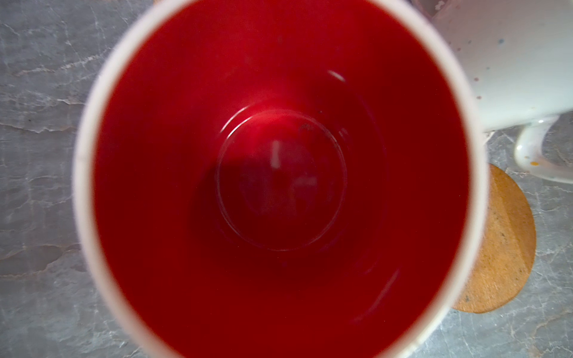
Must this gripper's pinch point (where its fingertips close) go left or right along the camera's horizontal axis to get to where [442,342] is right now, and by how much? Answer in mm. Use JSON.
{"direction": "right", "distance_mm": 125}

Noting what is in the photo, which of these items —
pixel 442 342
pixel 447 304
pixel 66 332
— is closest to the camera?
pixel 447 304

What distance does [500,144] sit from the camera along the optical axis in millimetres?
176

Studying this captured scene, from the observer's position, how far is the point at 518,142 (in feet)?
0.581

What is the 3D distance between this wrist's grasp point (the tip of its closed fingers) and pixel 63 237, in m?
0.164

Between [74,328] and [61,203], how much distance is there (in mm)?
82

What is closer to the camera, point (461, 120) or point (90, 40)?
point (461, 120)

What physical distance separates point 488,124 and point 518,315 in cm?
15.7

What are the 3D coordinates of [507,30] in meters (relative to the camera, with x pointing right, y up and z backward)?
(0.098, 0.060, -0.088)

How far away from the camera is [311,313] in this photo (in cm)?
6.2

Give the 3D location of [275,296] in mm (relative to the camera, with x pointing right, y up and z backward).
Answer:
(-3, -41, -74)

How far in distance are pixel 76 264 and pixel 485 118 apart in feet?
0.930

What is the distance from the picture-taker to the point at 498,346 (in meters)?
0.162

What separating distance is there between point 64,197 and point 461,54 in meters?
0.268

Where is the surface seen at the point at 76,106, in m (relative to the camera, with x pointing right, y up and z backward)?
(-0.155, 0.049, -0.150)

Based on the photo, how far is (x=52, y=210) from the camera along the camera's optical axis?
14.4 centimetres

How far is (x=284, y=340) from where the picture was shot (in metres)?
0.054

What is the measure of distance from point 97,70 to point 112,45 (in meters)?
0.021

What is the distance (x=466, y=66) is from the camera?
4.27 inches

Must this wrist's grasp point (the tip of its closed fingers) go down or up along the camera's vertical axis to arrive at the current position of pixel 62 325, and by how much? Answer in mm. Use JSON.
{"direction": "down", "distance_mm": 44}

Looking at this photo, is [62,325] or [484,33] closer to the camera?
[484,33]

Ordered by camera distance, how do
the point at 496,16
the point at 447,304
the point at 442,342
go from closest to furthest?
the point at 447,304 < the point at 496,16 < the point at 442,342

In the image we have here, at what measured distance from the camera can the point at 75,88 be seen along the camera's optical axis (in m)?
0.151

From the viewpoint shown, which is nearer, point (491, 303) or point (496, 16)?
point (496, 16)

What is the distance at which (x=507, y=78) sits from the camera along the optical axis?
9.7 cm

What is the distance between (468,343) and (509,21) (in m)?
0.207

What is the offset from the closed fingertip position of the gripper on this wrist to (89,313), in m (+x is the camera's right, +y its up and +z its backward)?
(-0.135, -0.038, -0.047)
